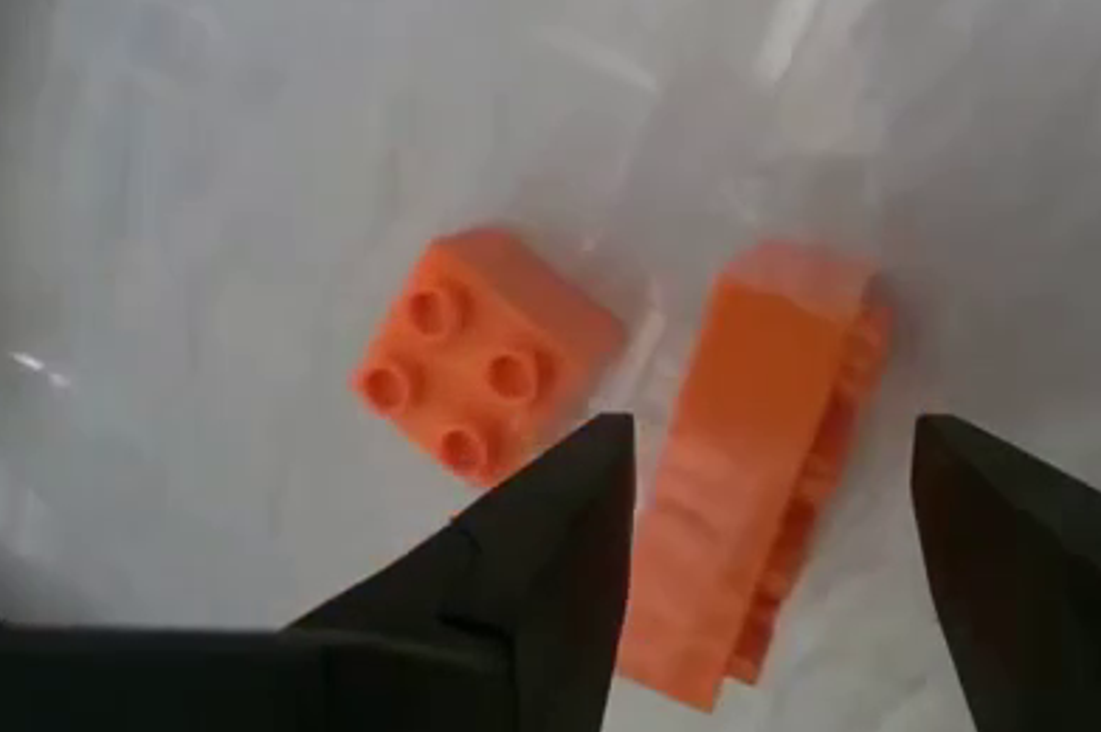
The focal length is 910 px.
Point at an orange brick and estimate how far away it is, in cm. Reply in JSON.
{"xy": [747, 465], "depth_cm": 12.2}
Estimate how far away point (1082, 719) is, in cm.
6.8
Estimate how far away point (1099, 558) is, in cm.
6.9
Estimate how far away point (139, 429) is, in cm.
19.8
